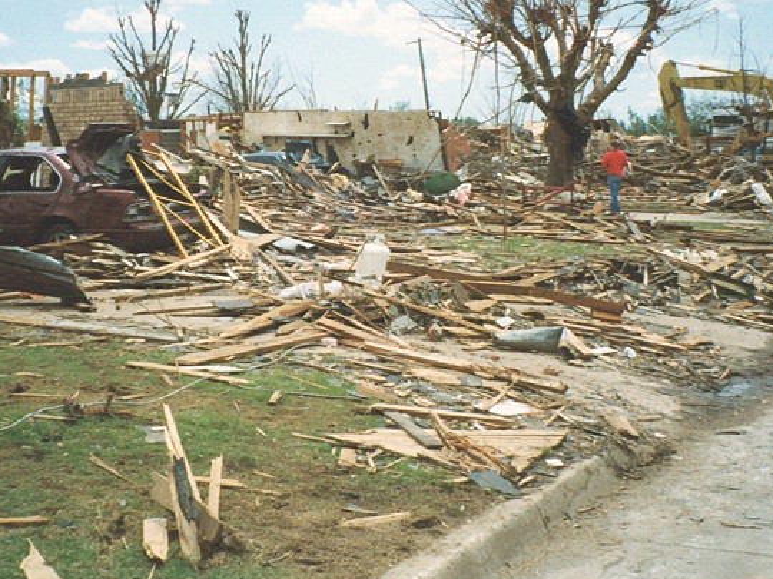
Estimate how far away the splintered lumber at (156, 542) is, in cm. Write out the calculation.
Opposite edges: (156, 516), (156, 561)
True size ≈ 19.5 cm
Size in pixels = 561 − 516 = 45 px
Focal length ≈ 1080 px
Depth = focal length × true size / size in pixels = 1080 × 19.5 / 45 = 468.0 cm
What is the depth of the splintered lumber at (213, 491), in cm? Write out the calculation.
Opposite edges: (219, 455), (213, 516)
True size ≈ 30.2 cm
Size in pixels = √((219 − 213)² + (516 − 455)²) = 61 px
Depth = focal length × true size / size in pixels = 1080 × 30.2 / 61 = 534.7 cm
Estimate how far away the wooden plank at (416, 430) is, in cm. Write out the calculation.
Opposite edges: (384, 411), (441, 448)
True size ≈ 43.4 cm
Size in pixels = √((441 − 384)² + (448 − 411)²) = 68 px
Depth = focal length × true size / size in pixels = 1080 × 43.4 / 68 = 689.3 cm
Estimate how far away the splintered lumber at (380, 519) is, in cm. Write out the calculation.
Opposite edges: (340, 525), (412, 516)
True size ≈ 35.8 cm
Size in pixels = √((412 − 340)² + (525 − 516)²) = 73 px
Depth = focal length × true size / size in pixels = 1080 × 35.8 / 73 = 529.6 cm
